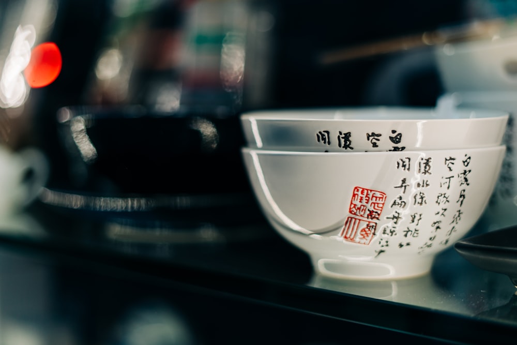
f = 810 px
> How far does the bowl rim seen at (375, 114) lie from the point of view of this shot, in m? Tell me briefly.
0.426 metres or so.
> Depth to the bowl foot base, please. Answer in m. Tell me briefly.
Somewhere near 0.346 metres.
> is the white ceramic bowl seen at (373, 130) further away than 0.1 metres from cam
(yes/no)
Yes.
